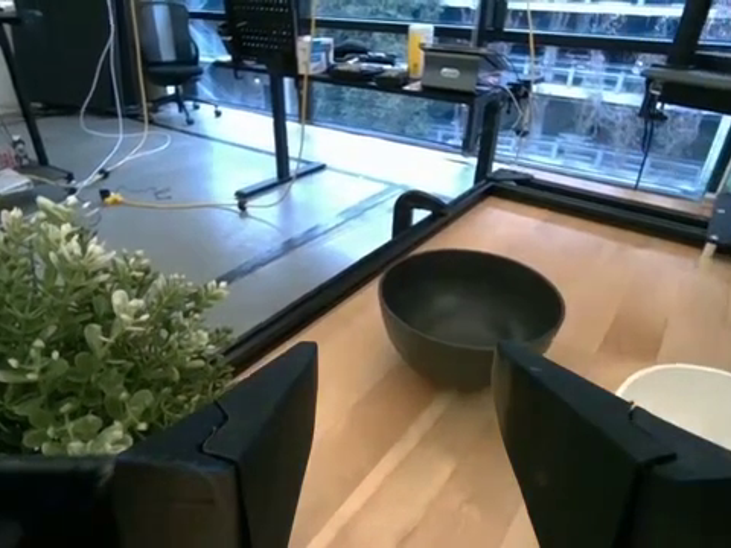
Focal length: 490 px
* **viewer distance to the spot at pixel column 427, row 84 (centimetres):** 206.1
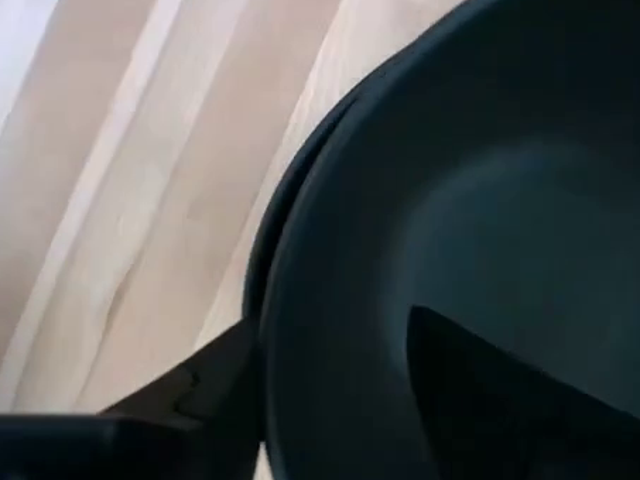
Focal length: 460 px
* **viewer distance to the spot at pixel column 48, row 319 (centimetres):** 25.1
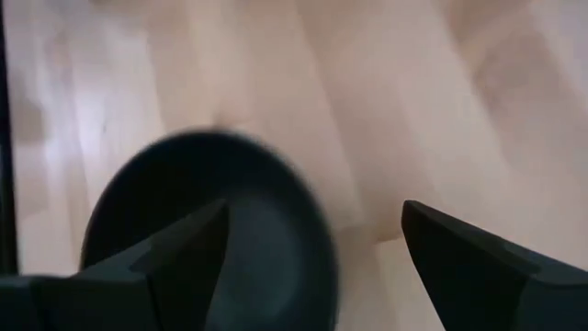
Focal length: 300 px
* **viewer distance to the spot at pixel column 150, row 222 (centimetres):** 20.5
